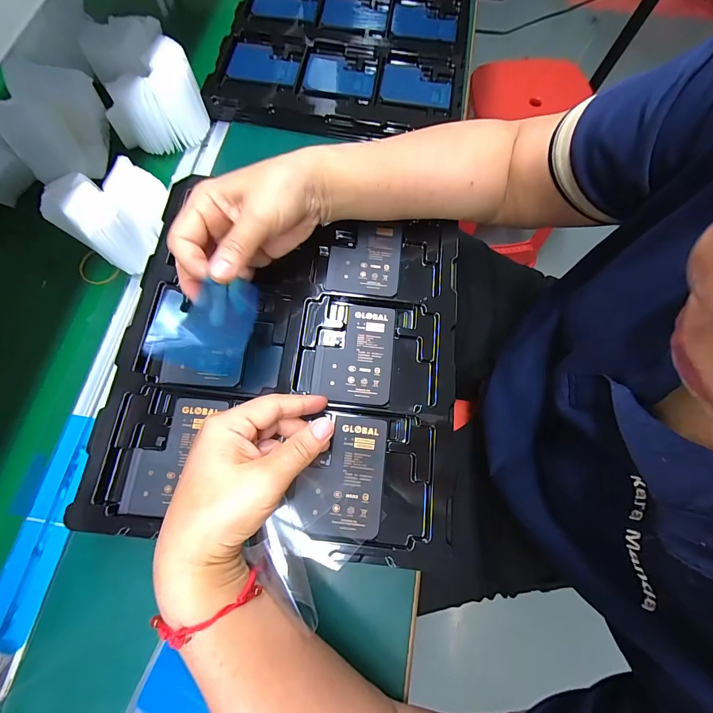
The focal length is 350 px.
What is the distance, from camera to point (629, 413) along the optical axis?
20.3cm

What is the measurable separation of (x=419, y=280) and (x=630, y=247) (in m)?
0.16

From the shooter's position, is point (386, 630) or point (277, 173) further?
point (386, 630)

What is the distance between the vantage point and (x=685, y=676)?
0.15 metres

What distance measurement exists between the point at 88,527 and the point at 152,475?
4.9cm

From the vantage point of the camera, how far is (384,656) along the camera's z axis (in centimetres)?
27.8

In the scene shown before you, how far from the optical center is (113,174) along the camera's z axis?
0.36 meters

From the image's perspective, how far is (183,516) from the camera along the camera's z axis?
0.19m

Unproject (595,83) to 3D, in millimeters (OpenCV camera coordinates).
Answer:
(671, -765, 971)

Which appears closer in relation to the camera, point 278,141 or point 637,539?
point 637,539

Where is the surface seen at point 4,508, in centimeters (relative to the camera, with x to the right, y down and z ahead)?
(-30.5, 13.2, 29.9)

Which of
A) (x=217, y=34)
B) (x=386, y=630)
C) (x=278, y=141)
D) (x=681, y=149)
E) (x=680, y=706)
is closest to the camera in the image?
(x=680, y=706)

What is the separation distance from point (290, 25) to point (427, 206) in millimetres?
389

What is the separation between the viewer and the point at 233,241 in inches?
9.31

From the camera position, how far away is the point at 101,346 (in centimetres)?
35.3

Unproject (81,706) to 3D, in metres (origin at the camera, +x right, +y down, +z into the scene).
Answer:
(-0.208, 0.264, 0.261)

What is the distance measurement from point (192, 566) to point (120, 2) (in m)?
1.15

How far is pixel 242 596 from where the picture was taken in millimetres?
199

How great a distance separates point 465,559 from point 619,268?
1.204 feet

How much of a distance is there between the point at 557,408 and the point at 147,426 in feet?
1.09

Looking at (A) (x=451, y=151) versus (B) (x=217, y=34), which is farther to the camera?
(B) (x=217, y=34)

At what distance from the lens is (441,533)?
1.435 ft

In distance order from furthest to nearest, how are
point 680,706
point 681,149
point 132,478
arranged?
point 132,478 → point 681,149 → point 680,706
